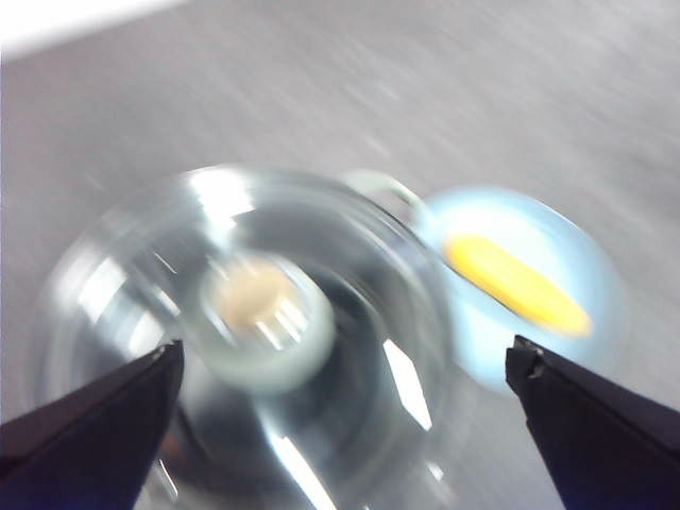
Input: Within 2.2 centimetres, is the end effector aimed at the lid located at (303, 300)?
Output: no
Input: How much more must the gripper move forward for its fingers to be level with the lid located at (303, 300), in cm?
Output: 10.5
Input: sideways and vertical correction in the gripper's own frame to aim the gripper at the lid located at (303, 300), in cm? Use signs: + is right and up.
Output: -2.3, -3.4
